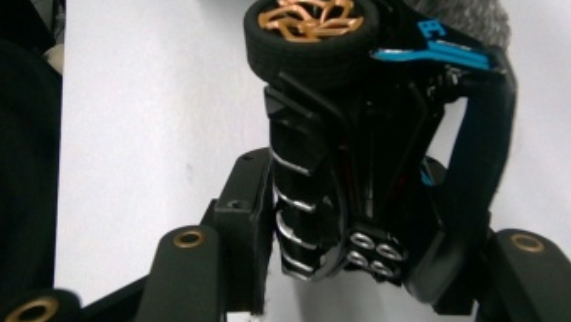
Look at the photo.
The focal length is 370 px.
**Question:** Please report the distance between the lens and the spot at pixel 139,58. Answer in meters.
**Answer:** Roughly 0.183 meters.

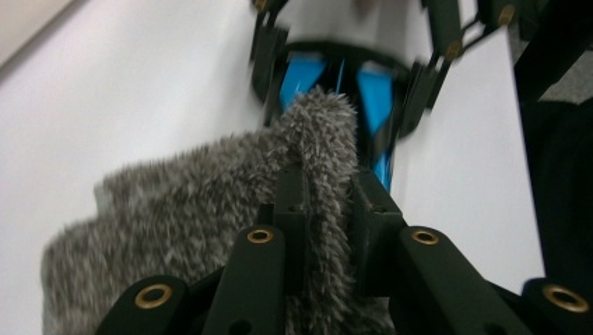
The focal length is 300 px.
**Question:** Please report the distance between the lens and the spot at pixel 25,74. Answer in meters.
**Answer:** Roughly 0.182 meters.

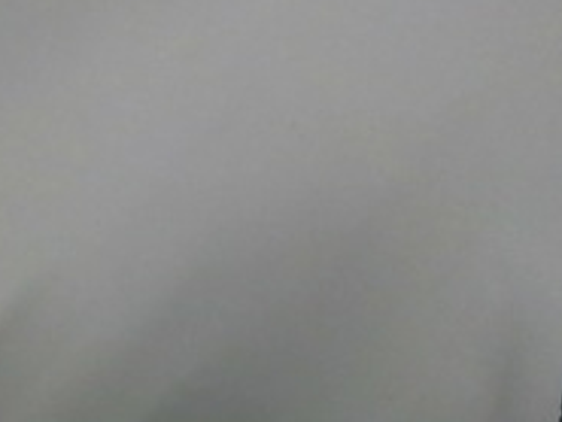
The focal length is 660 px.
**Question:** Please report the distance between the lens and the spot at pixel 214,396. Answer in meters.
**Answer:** Roughly 0.124 meters.

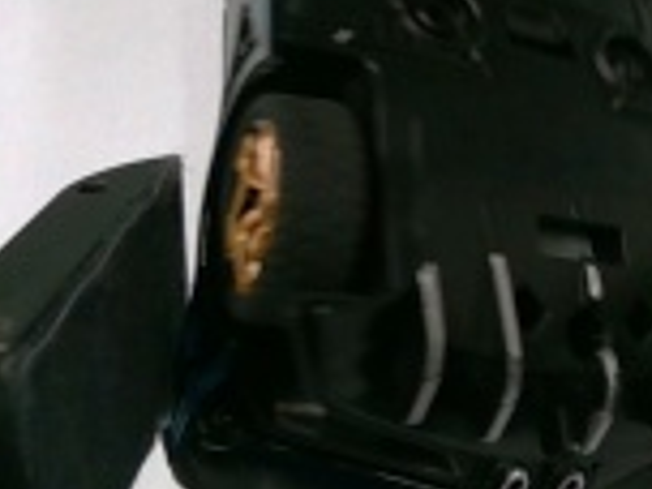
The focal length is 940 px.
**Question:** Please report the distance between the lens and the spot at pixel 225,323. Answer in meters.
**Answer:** Roughly 0.080 meters.

